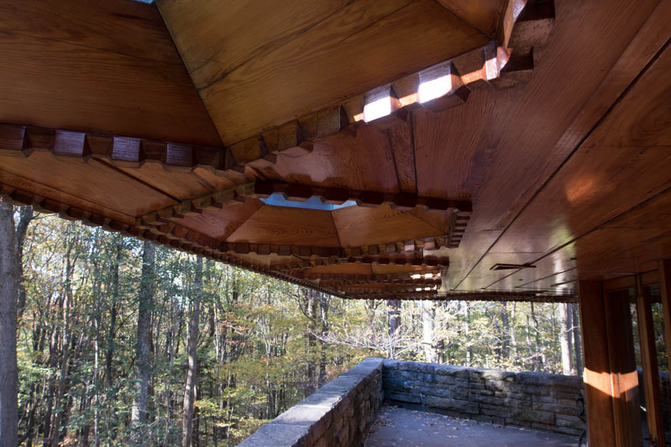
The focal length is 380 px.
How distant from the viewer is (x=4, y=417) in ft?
24.2

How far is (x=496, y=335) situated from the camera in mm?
14148

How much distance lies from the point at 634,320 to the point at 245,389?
11317mm

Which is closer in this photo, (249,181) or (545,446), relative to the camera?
(249,181)

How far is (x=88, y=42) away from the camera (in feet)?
2.85

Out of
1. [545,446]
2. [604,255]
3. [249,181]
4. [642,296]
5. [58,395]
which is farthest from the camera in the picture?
[58,395]

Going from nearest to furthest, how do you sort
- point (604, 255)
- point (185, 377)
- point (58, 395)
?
point (604, 255) → point (58, 395) → point (185, 377)

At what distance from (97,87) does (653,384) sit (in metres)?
3.68

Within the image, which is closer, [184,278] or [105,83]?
[105,83]

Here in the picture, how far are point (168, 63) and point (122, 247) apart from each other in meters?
12.0

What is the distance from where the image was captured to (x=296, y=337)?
550 inches

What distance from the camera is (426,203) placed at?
1563 millimetres

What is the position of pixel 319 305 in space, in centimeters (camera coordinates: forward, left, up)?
(1429, 60, -308)

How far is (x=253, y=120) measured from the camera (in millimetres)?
1056

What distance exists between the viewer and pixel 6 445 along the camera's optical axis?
23.9 ft

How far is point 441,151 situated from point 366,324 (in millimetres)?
12388

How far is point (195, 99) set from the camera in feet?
3.40

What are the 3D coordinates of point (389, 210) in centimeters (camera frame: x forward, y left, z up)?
(225, -32, 8)

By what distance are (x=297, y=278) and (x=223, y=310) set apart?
392 inches

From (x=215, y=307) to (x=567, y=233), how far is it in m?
13.8

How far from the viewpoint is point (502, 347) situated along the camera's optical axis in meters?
14.3

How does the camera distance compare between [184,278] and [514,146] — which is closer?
[514,146]

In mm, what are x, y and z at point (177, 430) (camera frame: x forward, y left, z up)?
(11195, 4626, -6087)
